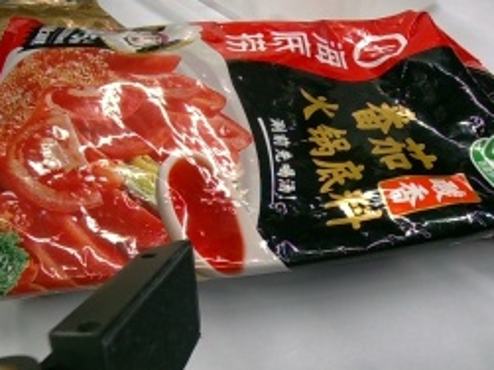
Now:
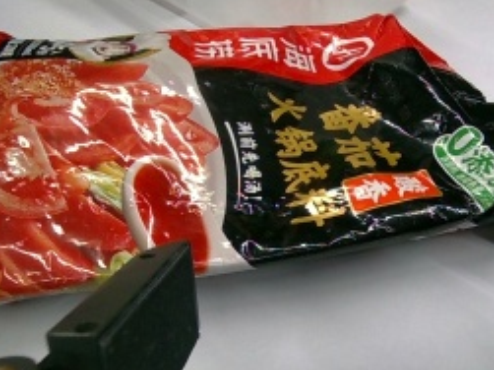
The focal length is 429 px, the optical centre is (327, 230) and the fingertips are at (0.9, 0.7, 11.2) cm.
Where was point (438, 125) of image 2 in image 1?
[475, 128]
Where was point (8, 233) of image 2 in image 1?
[45, 226]
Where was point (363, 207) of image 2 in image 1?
[400, 211]
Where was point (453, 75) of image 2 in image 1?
[488, 76]
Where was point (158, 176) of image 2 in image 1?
[192, 172]
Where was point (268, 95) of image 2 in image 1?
[300, 91]
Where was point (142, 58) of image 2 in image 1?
[174, 49]
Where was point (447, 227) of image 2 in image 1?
[485, 233]
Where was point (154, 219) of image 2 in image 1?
[189, 216]
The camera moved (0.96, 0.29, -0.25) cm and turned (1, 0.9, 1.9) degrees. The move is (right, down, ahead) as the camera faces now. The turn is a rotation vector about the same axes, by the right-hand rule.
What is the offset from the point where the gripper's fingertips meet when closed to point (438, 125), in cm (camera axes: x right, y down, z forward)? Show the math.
Same point in image 1: (475, 128)
Lens distortion: small
Corrected for the turn = (475, 128) rotated by (-1, -0.9, -1.9) degrees = (464, 132)
Shift in x = 464 - 438 = 26 px
Pixels from centre = 464 - 327 = 137 px
Depth = (focal length × move right - pixels from centre × move ahead) / shift = (429 × 0.96 - 137 × (-0.25)) / 26 = (411.84 - (-34.25)) / 26 = 446.09 / 26 = 17.2 cm
Right of the camera = (x - centre x) × depth / focal length = (438 - 327) × 17.2 / 429 = 4.5 cm
Down from the camera = (y - centre y) × depth / focal length = (125 - 230) × 17.2 / 429 = -4.2 cm
Offset = (right, down, depth) - fingertips = (4.5, -4.2, 17.2) - (0.9, 0.7, 11.2) = (3.6, -4.9, 6.0) cm
Would the fingertips close on that exact spot? no
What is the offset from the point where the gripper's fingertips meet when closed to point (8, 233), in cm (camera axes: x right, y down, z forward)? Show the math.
Same point in image 1: (45, 226)
Lens distortion: small
Corrected for the turn = (45, 226) rotated by (-1, -0.9, -1.9) degrees = (35, 243)
Shift in x = 35 - 8 = 27 px
Pixels from centre = 35 - 327 = -292 px
Depth = (focal length × move right - pixels from centre × move ahead) / shift = (429 × 0.96 - (-292) × (-0.25)) / 27 = (411.84 - 73) / 27 = 338.84 / 27 = 12.5 cm
Right of the camera = (x - centre x) × depth / focal length = (8 - 327) × 12.5 / 429 = -9.3 cm
Down from the camera = (y - centre y) × depth / focal length = (233 - 230) × 12.5 / 429 = 0.1 cm
Offset = (right, down, depth) - fingertips = (-9.3, 0.1, 12.5) - (0.9, 0.7, 11.2) = (-10.2, -0.6, 1.3) cm
Would the fingertips close on that exact spot? no
